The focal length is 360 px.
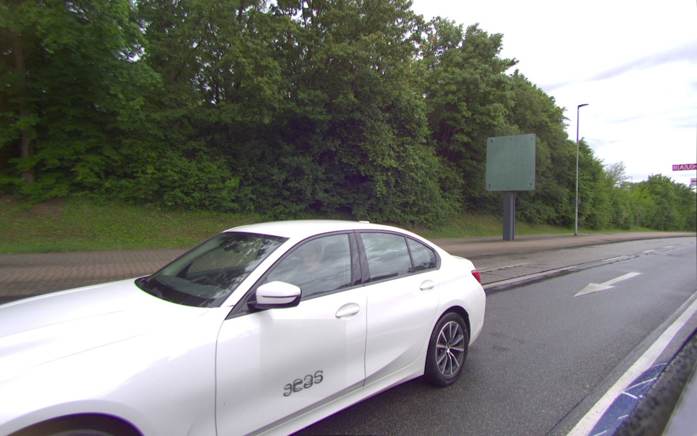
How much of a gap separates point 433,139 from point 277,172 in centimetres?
1210

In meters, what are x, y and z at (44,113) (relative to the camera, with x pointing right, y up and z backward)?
(-11.89, 3.81, -14.29)

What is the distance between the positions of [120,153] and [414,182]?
15.8m

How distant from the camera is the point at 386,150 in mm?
18081

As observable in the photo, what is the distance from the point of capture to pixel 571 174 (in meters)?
37.7

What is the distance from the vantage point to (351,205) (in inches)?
799

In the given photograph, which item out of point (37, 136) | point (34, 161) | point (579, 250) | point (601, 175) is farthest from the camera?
point (601, 175)

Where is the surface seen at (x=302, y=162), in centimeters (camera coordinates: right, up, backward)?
(-194, 229, -1692)

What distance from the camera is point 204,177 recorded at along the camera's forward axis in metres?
15.4

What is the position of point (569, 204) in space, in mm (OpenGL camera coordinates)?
(23439, 914, -37512)

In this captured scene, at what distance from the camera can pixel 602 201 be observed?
4393 centimetres

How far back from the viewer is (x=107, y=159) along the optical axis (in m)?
14.4

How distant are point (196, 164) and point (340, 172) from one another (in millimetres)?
6889

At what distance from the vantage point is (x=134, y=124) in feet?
46.8

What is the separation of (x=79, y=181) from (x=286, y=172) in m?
8.55

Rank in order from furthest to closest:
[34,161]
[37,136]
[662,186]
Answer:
[662,186] → [37,136] → [34,161]

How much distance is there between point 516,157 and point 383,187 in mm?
8795

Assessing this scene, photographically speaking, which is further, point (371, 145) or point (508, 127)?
point (508, 127)

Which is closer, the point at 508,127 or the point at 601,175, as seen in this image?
the point at 508,127

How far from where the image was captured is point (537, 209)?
34.5 meters

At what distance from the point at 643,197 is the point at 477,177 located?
5005 centimetres

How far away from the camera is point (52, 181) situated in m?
13.6

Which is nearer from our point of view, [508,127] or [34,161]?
[34,161]
